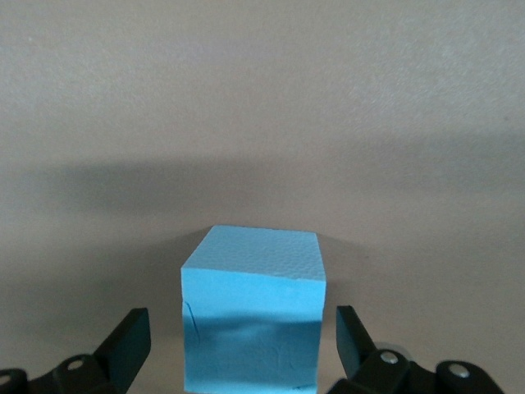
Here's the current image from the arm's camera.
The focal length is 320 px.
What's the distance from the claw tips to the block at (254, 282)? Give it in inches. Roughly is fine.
approx 2in
